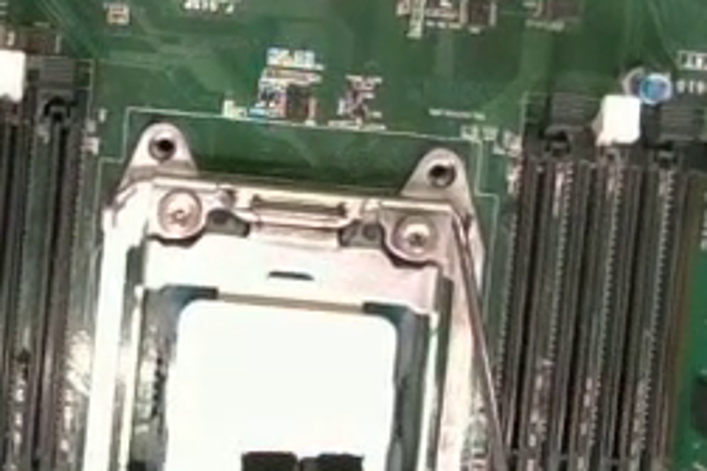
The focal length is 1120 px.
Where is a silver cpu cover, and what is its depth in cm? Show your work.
Location: (276, 318)
Opposite edges: (94, 358), (471, 390)
Size in pixels = √((471 - 94)² + (390 - 358)²) = 378 px
Real size ≈ 7.6 cm
Distance = focal length · real size / size in pixels = 1120 · 7.6 / 378 = 22.5 cm
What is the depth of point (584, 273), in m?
0.220
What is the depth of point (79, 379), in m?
0.223
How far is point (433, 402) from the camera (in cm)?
22.2
